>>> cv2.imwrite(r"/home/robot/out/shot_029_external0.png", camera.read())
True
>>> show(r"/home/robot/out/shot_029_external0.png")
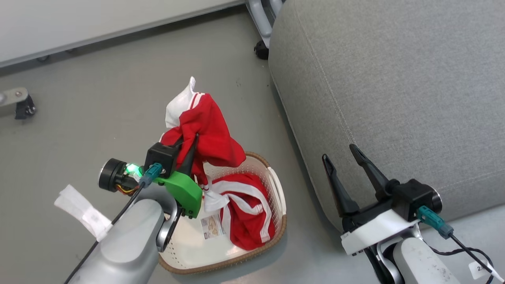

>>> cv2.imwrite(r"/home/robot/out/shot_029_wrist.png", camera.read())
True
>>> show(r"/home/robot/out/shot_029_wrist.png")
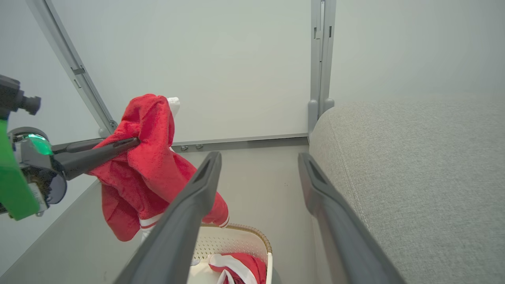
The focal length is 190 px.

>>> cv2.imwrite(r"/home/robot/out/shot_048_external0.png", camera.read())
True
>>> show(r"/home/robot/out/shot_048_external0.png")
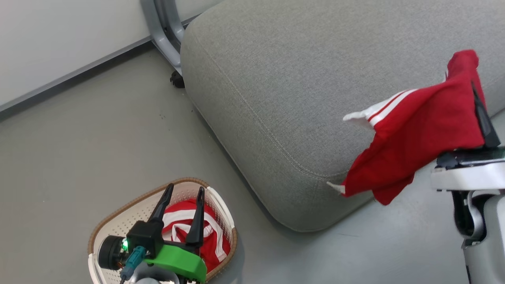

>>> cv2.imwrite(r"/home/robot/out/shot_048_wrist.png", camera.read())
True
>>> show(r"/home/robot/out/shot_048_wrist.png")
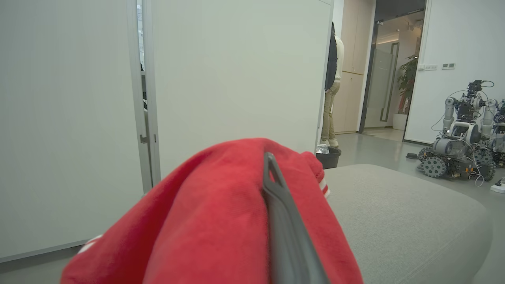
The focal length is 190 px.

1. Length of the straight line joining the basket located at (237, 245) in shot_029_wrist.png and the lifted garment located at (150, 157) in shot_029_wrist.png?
About 0.366 meters.
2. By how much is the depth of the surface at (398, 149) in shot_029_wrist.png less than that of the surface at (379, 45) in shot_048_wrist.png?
3.643 meters.
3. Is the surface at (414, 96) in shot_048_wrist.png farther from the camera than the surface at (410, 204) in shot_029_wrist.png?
Yes.
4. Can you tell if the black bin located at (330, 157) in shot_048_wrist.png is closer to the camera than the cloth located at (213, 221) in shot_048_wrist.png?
No.
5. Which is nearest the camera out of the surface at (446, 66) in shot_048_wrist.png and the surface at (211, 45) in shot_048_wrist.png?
The surface at (211, 45) in shot_048_wrist.png.
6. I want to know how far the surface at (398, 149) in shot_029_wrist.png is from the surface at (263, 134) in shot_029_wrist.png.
About 0.649 meters.
